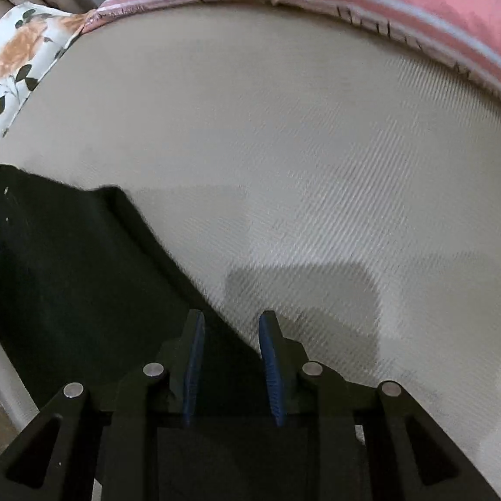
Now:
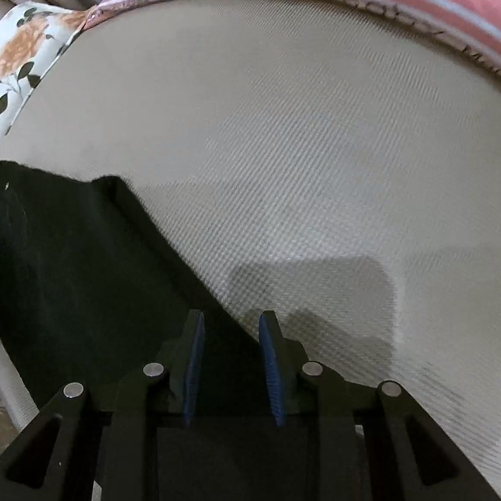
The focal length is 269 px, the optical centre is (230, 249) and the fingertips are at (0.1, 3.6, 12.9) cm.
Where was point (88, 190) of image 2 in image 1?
[87, 196]
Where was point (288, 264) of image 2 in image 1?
[284, 267]
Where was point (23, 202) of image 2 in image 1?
[22, 205]
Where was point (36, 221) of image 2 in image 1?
[36, 225]
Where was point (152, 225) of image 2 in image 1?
[149, 233]
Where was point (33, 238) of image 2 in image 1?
[33, 241]
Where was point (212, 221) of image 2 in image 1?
[209, 225]
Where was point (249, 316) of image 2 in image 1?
[243, 319]
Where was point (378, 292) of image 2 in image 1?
[375, 294]
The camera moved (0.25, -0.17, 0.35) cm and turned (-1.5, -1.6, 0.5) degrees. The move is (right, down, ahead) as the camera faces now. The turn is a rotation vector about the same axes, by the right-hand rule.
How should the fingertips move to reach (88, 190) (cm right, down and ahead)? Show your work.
Match in image 1: (87, 196)
Lens distortion: too large to triangulate
Estimated depth ≈ 20.2 cm
Right of the camera ≈ -12.1 cm
Down from the camera ≈ -5.1 cm
Offset = (right, down, depth) - fingertips = (-12.1, -5.1, 20.2) - (0.1, 3.6, 12.9) = (-12.2, -8.7, 7.3) cm
Would the fingertips close on that exact spot? no
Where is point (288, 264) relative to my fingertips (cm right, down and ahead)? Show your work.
Match in image 1: (284, 267)
Lens distortion: small
With the camera's turn undone = (284, 267) rotated by (1.5, 1.6, -0.5) degrees = (292, 260)
Disparity in x = 292 - 288 = 4 px, too small to triangulate
Estimated depth ≈ 14.4 cm
Right of the camera = (x - centre x) * depth / focal length = (288 - 230) * 14.4 / 269 = 3.1 cm
Down from the camera = (y - centre y) * depth / focal length = (264 - 249) * 14.4 / 269 = 0.8 cm
Offset = (right, down, depth) - fingertips = (3.1, 0.8, 14.4) - (0.1, 3.6, 12.9) = (3.0, -2.8, 1.5) cm
Would the fingertips close on that exact spot? no
